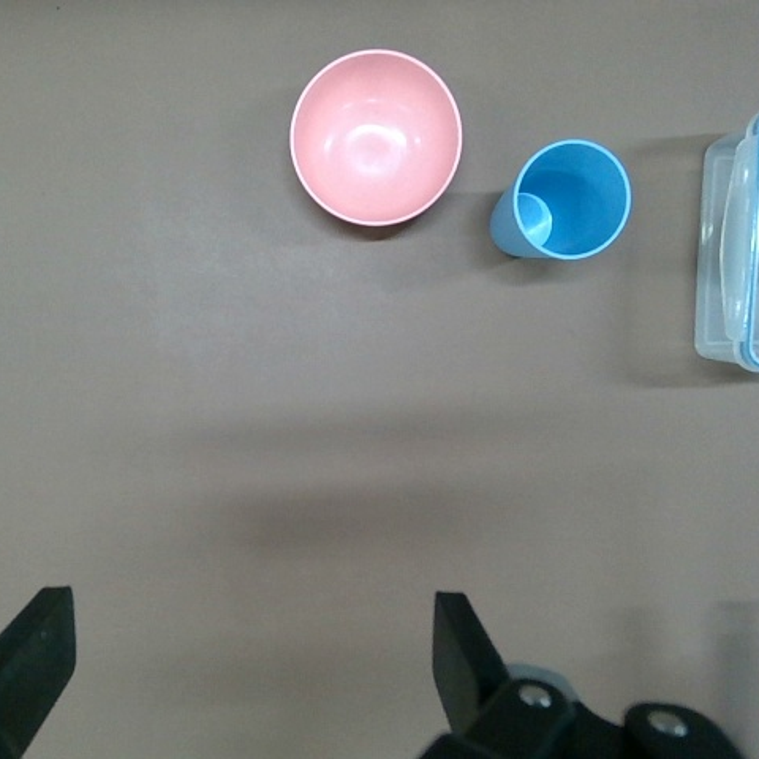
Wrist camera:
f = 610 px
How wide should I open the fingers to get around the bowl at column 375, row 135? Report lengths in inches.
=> about 5.3 inches
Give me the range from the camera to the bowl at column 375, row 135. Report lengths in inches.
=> about 20.5 inches
